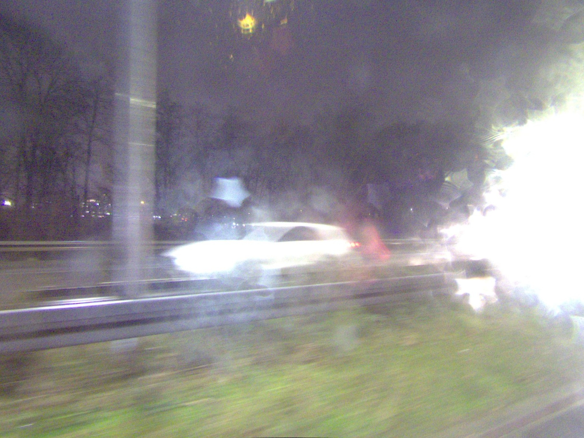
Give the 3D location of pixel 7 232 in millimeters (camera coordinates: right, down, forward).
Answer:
(-10604, 494, 13428)

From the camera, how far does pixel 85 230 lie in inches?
588

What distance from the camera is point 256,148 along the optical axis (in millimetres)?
35188

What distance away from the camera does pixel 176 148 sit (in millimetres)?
42441

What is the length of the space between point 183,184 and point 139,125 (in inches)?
730

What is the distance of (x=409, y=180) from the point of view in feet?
116

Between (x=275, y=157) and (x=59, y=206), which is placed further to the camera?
(x=275, y=157)

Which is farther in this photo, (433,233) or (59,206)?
(433,233)

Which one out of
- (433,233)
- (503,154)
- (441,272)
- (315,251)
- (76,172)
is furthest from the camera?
(76,172)

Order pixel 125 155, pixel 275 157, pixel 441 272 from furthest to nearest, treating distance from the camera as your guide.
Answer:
pixel 275 157 → pixel 441 272 → pixel 125 155

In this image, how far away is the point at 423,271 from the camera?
16.4ft

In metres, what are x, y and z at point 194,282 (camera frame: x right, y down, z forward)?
(-2.23, 1.41, 8.25)

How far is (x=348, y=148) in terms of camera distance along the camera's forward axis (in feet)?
79.8

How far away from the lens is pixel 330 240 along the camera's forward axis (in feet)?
29.2

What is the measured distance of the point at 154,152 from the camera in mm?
37209

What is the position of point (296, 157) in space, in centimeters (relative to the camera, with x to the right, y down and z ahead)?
(29, -347, 2132)

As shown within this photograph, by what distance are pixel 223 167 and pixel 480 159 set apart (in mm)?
25740

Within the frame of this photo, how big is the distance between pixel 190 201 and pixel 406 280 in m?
15.5

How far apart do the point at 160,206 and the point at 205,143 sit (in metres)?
21.8

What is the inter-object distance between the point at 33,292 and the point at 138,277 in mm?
4818

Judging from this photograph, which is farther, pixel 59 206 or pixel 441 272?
pixel 59 206

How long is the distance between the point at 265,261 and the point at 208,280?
5.52ft

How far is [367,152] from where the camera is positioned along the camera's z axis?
884 inches
